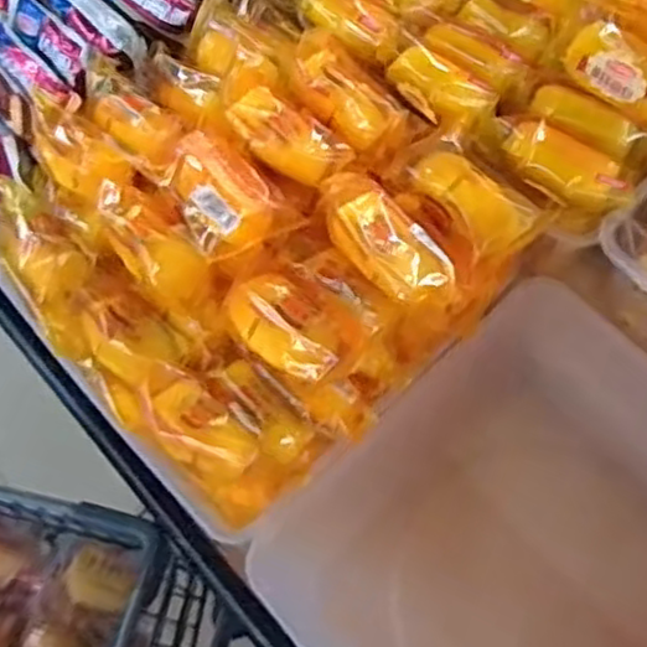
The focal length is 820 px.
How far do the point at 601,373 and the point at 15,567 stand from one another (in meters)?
0.555

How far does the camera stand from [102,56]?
0.596m

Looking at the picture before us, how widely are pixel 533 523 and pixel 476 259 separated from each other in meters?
0.305

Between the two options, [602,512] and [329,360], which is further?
[602,512]

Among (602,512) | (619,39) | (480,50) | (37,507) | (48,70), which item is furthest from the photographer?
(37,507)

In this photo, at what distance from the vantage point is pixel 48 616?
0.808 m

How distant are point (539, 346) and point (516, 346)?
20mm

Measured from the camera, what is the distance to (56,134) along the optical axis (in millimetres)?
594

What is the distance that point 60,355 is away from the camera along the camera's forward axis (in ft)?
2.056

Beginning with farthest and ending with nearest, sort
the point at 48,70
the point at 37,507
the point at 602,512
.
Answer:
the point at 37,507 → the point at 602,512 → the point at 48,70

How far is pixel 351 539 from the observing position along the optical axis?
720 millimetres

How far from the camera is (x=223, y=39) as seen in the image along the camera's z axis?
598 millimetres

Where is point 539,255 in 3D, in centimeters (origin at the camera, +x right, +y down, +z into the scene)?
(16.6, -5.1, 61.5)

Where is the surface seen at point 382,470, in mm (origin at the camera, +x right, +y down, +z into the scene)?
(53, 123, 726)

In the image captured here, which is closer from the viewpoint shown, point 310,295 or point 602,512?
point 310,295

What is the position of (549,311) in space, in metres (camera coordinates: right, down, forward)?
(0.198, -0.010, 0.705)

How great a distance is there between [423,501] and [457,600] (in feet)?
0.267

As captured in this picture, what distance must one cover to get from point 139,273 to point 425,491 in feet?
1.075

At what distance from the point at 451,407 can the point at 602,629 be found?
0.207m

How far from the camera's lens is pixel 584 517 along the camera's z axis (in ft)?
2.272

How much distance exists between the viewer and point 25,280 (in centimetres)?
60.9

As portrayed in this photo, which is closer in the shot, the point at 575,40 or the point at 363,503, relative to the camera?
the point at 575,40

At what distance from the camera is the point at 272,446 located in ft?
1.781
